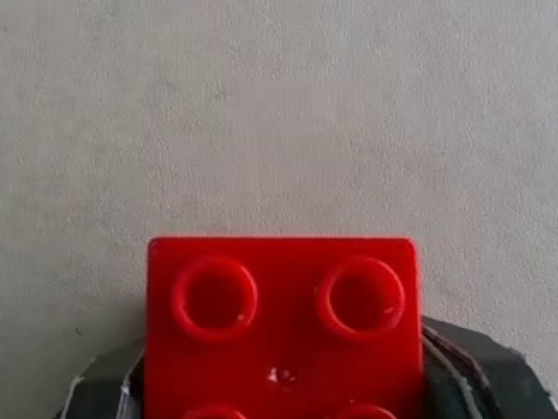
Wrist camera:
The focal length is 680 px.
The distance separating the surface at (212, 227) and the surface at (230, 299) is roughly 0.038 m.
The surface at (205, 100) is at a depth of 0.120 m.
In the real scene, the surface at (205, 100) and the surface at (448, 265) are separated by 0.051 m, point to point.
